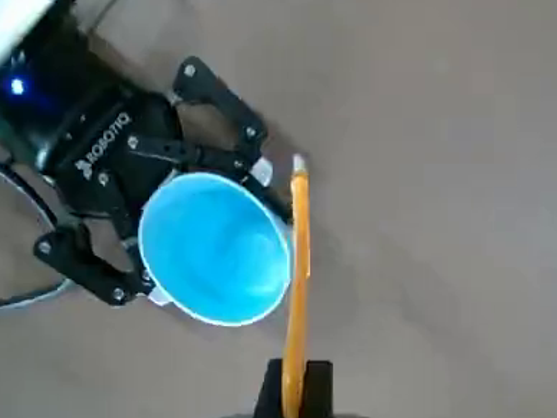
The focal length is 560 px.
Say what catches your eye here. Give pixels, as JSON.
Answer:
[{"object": "brush", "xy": [296, 289]}]

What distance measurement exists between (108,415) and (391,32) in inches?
12.44

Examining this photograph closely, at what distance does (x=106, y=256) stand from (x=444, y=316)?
226 mm

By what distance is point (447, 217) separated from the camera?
34.5cm

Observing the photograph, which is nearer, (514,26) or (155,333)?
(514,26)

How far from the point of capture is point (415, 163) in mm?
347

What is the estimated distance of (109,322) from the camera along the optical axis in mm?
388

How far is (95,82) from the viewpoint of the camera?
1.008ft

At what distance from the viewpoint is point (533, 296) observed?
13.29 inches

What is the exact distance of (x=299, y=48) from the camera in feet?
1.17

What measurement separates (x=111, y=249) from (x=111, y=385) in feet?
0.30

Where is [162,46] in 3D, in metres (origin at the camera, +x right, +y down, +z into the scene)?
(-0.076, -0.108, 0.373)

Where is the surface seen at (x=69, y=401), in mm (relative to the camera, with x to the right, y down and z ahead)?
(-140, 130, 395)

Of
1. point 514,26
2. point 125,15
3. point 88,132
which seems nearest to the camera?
point 88,132

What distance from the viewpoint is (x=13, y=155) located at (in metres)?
0.32

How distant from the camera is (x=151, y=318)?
38.2 centimetres

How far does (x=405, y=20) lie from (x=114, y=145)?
0.19 meters

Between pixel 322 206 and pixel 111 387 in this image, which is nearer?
pixel 322 206
